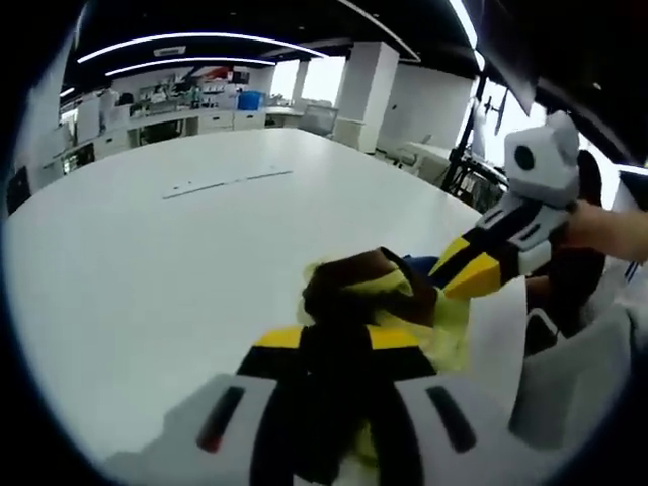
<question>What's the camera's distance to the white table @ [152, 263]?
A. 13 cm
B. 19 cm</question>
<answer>B.</answer>
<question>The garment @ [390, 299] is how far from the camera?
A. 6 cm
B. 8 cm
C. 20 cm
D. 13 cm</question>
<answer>D.</answer>
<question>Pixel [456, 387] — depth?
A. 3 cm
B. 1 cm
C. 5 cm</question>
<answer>C.</answer>
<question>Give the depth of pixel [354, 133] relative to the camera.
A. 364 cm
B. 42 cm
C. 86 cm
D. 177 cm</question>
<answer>A.</answer>
